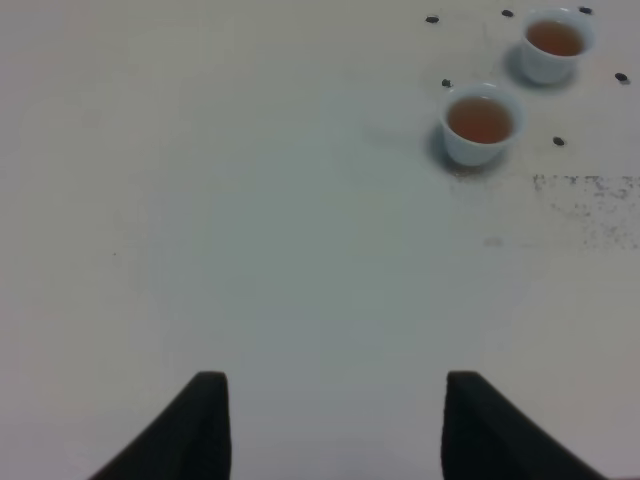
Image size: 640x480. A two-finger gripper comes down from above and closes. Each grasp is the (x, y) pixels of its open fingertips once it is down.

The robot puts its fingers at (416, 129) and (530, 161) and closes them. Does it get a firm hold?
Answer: Yes

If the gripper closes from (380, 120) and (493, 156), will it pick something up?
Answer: No

